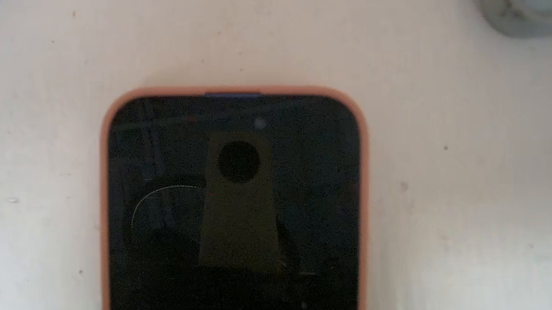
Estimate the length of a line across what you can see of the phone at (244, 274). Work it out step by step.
Physical size ~ 7.0 cm
Endpoints: (108, 274), (358, 274)
Apparent size = 358 - 108 = 250 px
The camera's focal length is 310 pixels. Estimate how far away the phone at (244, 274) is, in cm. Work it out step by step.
Distance = focal length * physical size / apparent size = 310 * 7.0 / 250 = 8.7 cm
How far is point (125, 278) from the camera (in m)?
0.09
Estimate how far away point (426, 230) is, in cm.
9.7
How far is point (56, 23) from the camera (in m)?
0.10
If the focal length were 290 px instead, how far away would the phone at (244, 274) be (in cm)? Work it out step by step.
Distance = focal length * physical size / apparent size = 290 * 7.0 / 250 = 8.1 cm
